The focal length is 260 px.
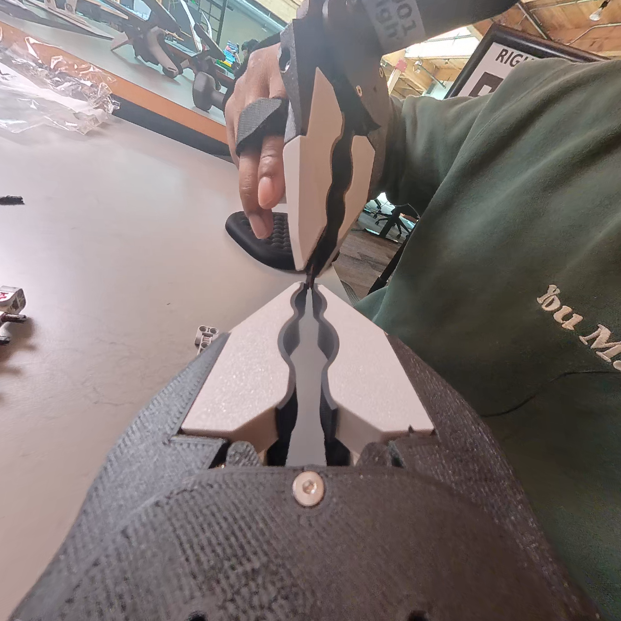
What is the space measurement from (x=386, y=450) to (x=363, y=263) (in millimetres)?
2628

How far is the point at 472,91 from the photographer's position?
0.59m

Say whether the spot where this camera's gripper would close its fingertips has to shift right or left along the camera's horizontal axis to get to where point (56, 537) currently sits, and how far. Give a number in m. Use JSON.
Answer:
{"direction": "left", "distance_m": 0.105}

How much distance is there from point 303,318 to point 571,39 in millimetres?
6202

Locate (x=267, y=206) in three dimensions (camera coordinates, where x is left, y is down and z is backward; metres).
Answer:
(0.025, -0.061, -0.153)

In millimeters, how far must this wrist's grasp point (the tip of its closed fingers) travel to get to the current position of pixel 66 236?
234

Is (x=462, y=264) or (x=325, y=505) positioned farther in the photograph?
(x=462, y=264)

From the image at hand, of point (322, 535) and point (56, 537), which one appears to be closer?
point (322, 535)

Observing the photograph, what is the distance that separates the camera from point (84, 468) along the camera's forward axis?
0.414 ft

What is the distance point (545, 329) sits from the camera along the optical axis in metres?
0.18

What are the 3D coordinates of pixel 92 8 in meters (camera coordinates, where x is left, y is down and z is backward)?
(0.801, -1.108, -0.955)

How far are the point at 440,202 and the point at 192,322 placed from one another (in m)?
0.28

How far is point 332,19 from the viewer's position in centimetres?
13.6

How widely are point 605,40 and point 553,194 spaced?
228.46 inches

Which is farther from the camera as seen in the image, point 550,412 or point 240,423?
point 550,412

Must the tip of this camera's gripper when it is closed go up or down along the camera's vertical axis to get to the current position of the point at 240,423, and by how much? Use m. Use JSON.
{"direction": "down", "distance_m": 0.043}

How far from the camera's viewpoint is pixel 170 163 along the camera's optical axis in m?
0.45

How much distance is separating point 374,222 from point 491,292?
408.1 cm

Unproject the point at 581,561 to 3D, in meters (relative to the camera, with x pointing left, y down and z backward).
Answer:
(-0.157, 0.146, -0.151)

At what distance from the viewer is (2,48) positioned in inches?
15.69

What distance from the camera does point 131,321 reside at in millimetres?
196

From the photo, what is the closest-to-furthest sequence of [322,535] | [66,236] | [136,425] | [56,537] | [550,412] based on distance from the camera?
[322,535] < [136,425] < [56,537] < [550,412] < [66,236]

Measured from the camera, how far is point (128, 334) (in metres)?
0.19

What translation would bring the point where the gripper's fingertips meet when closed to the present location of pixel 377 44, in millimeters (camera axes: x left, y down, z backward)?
(-43, -158, -16)

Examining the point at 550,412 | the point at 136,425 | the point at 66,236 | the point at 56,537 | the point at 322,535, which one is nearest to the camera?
the point at 322,535

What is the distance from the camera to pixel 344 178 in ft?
0.53

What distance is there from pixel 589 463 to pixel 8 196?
1.574ft
